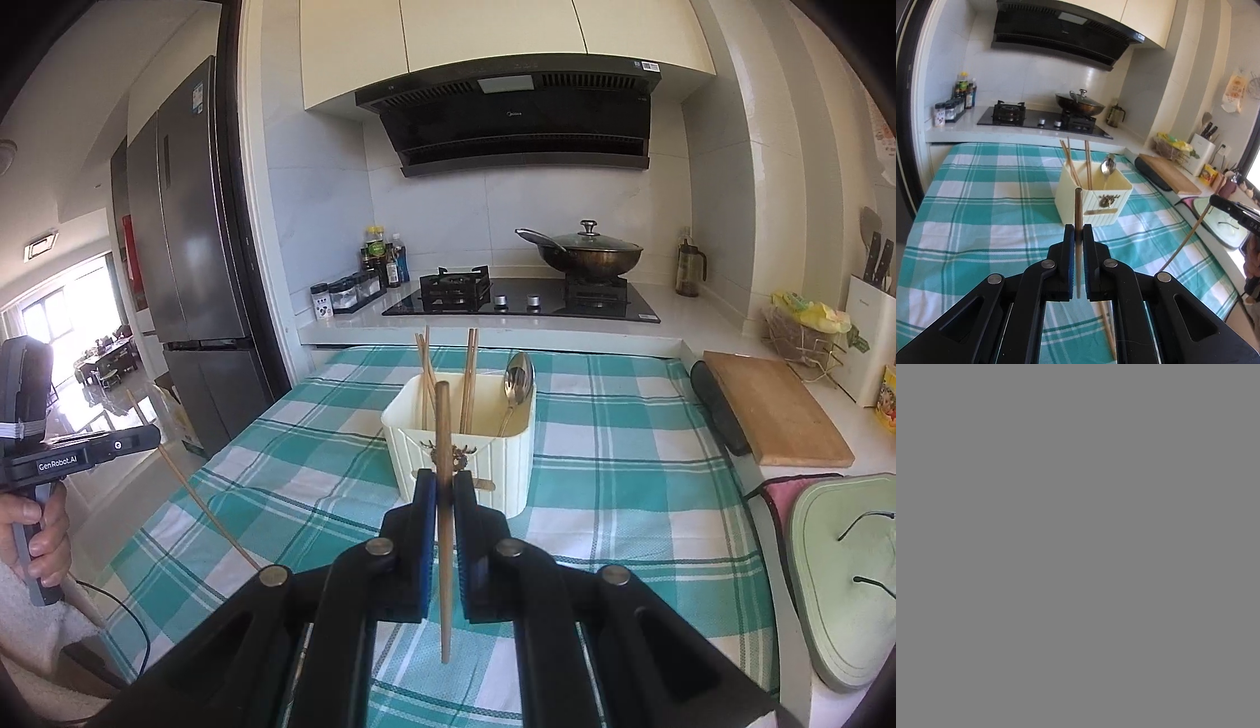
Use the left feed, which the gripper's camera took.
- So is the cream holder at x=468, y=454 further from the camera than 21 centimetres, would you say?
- Yes
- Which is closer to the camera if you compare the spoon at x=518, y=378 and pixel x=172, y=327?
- The spoon at x=518, y=378 is nearer the lens.
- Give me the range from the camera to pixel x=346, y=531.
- Depth: 38.4 centimetres.
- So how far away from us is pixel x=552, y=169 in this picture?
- Looks like 99.6 centimetres.
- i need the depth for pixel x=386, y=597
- Pixel x=386, y=597 sits about 6.3 centimetres away.
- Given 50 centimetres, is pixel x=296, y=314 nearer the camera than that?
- No
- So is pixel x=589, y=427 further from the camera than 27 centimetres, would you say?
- Yes
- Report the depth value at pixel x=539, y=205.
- 107.8 centimetres from the camera.
